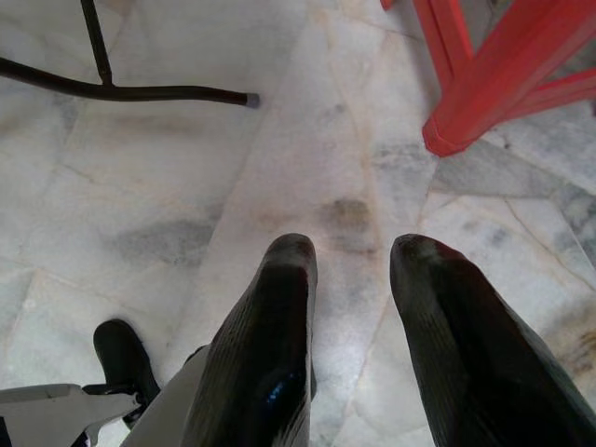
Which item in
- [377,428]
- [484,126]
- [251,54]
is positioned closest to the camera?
[484,126]

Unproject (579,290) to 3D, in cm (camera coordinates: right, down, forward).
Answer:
(48.2, 12.0, 64.5)

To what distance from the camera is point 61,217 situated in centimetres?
68.7

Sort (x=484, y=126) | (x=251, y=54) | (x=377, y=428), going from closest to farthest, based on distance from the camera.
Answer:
1. (x=484, y=126)
2. (x=377, y=428)
3. (x=251, y=54)

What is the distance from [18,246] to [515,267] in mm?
890

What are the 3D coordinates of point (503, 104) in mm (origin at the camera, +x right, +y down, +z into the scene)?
(271, -153, 498)

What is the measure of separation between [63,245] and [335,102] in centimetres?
55.9

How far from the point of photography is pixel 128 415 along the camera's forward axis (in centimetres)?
58.2

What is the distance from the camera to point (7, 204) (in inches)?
27.43

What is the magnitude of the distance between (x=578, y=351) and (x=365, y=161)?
0.482 metres

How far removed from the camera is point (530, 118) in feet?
2.237

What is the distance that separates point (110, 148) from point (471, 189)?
2.170 ft

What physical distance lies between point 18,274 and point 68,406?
37.5cm

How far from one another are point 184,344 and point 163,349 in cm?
3.9

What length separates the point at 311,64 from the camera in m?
0.701

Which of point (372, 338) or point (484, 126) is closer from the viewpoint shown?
point (484, 126)

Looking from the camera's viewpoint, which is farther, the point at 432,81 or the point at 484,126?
the point at 432,81

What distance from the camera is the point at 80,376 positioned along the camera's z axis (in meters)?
0.652

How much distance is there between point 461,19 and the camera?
50.6 cm

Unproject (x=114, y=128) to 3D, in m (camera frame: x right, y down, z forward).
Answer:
(-0.346, -0.170, 0.702)

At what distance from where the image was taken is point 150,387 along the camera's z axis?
61.8 centimetres

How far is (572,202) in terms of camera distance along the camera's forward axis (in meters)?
0.662
